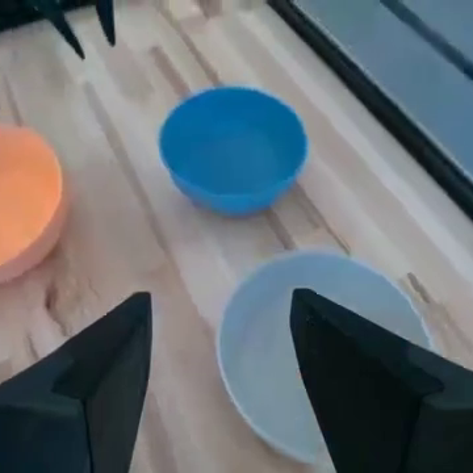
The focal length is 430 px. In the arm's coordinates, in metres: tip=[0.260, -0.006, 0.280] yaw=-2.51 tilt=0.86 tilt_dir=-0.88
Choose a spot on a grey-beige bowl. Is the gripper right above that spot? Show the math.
Grey-beige bowl: pixel (264, 348)
Where the gripper would land: (226, 420)
Offset right in the picture ≈ 0.038 m
Offset up in the picture ≈ 0.062 m
Picture right, in the arm's axes = (cos(yaw), sin(yaw)) = (cos(-2.51), sin(-2.51)) = (-0.807, -0.590)
Picture up, in the arm's axes = (-sin(yaw), cos(yaw)) = (0.590, -0.807)
Move = offset right · picture right + offset up · picture up = 0.038 · (-0.807, -0.590) + 0.062 · (0.590, -0.807) = (0.006, -0.072) m
New position = tip + move = (0.260, -0.006) + (0.006, -0.072) = (0.266, -0.078) m
Length of the move = √(0.006² + (-0.072)²) = 0.072 m
Lined up (within 0.02 m)? 0.072 ≥ 0.02, so no
